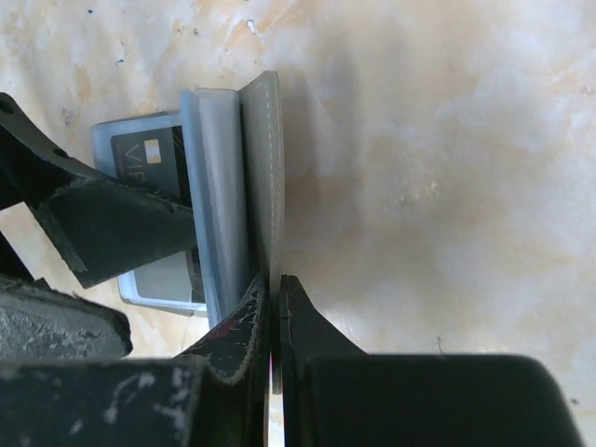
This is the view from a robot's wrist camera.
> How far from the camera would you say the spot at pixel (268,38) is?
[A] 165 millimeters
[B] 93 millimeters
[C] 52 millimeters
A
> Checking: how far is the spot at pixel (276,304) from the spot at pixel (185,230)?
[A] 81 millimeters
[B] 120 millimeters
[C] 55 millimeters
A
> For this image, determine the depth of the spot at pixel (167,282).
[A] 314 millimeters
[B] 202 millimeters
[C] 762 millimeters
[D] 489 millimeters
B
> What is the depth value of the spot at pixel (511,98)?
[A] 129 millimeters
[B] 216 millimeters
A
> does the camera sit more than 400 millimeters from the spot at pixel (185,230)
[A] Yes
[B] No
B
